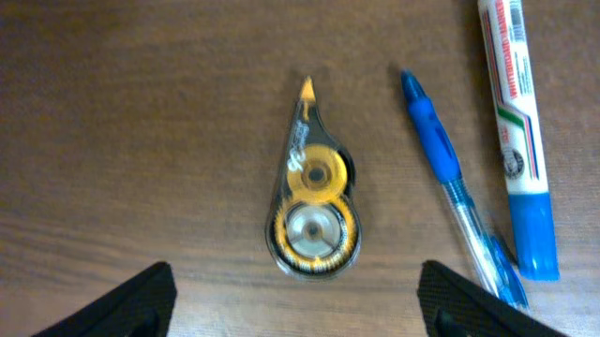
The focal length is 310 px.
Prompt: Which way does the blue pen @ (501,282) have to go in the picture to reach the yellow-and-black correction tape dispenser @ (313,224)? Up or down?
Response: Up

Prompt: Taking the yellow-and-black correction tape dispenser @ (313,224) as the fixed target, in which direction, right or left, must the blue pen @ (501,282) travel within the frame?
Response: Left

